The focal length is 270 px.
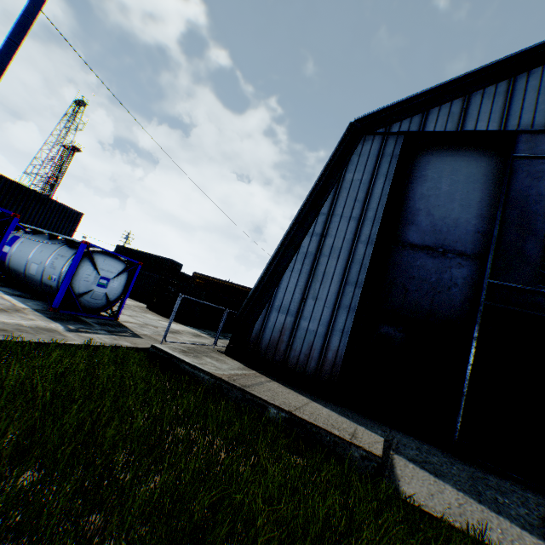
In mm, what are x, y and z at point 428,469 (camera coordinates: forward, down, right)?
(6184, 4473, 3546)

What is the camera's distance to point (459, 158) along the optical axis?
1038cm

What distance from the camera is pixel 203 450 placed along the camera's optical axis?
4.27 metres

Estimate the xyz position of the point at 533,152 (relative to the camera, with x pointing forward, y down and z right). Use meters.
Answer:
(8.91, -3.91, 8.53)

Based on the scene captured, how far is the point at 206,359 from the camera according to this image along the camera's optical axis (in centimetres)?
883

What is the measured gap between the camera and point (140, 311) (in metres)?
19.8

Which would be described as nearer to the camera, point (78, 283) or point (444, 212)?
point (444, 212)

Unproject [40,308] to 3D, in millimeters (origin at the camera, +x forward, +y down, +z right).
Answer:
(10398, 1381, -8855)

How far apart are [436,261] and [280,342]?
636 centimetres

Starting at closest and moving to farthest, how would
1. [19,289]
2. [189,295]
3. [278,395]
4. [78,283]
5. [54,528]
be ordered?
[54,528], [278,395], [78,283], [19,289], [189,295]

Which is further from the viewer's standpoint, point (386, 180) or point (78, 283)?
point (78, 283)

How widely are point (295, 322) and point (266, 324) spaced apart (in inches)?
47.7

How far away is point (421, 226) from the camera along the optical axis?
33.5 ft

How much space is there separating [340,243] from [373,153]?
409 centimetres

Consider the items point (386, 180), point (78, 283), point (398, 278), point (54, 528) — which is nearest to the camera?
point (54, 528)

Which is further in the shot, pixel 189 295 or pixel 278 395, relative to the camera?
pixel 189 295

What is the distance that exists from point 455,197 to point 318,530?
10893mm

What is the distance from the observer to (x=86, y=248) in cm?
1132

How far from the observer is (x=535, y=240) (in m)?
8.22

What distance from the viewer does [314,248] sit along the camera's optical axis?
11.1 meters

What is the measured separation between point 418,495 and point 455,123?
11.9m

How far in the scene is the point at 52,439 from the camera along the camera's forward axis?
11.2 ft

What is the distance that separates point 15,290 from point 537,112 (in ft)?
71.2
